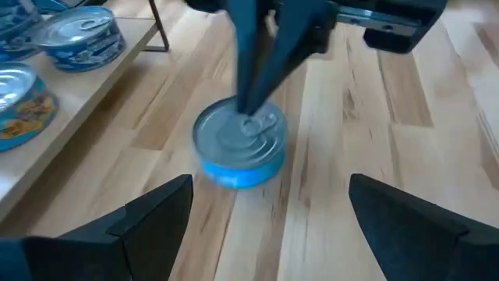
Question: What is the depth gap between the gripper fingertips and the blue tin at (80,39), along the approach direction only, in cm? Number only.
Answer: 18.1

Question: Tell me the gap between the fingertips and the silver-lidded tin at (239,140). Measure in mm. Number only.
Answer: 92

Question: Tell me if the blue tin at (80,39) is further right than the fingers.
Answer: nope

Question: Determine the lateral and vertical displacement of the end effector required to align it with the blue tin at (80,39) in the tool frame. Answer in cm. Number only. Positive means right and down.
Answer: (-18.6, -6.8)

